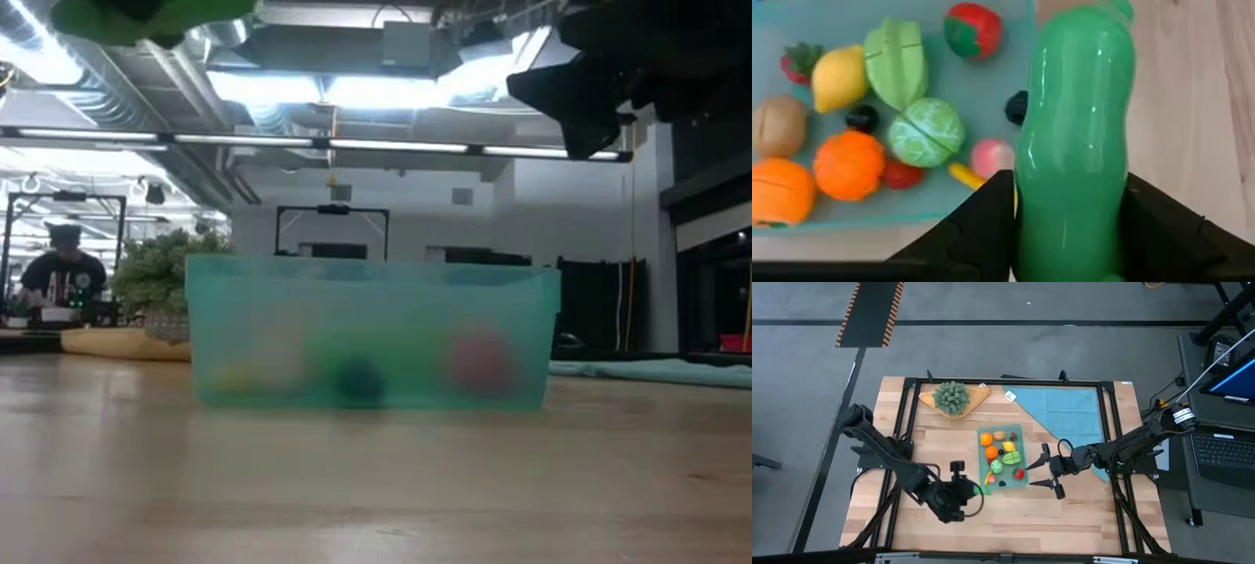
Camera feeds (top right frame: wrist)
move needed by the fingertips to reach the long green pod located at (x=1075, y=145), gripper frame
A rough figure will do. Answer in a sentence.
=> Relative to the gripper's fingertips, the long green pod located at (x=1075, y=145) is positioned 0 cm to the right, 2 cm up and 2 cm back.
